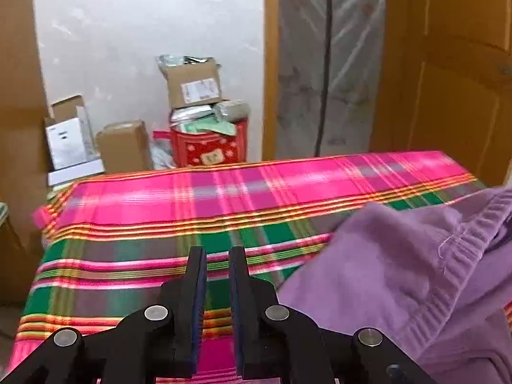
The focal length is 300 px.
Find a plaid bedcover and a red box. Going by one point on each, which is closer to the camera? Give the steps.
Plaid bedcover: at (121, 234), depth: about 34.4 cm
Red box: at (193, 149), depth: about 100.2 cm
Compare the depths: 34.4 < 100.2
Closer to the camera: plaid bedcover
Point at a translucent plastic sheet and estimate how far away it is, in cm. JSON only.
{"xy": [300, 80], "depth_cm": 146.5}
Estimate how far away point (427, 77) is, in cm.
109.5
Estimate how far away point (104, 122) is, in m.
1.211
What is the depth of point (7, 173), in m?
0.758
